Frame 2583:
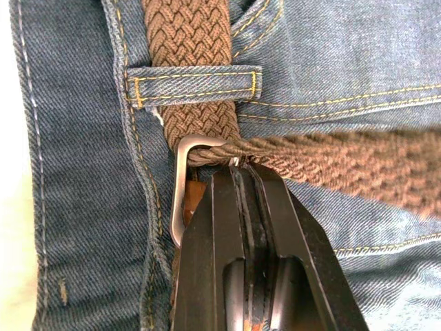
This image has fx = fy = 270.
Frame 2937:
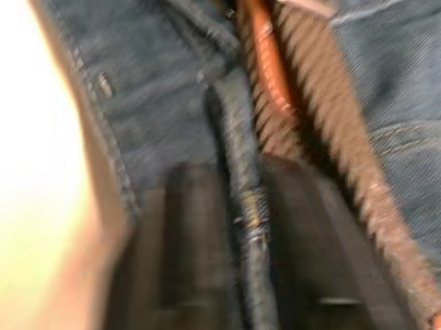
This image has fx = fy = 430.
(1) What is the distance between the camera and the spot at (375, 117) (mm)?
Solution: 157 mm
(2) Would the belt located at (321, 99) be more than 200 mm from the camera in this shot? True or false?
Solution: false
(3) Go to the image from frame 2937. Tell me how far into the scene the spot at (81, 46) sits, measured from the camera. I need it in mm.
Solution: 145 mm
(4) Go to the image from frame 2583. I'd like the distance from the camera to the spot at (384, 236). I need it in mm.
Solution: 129 mm
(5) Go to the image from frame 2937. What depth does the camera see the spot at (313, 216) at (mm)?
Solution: 70 mm
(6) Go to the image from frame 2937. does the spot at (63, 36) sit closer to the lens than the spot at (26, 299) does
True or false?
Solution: false
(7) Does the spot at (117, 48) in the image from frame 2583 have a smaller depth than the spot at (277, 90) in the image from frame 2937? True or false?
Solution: true
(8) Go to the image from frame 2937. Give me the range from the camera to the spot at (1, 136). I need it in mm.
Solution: 133 mm
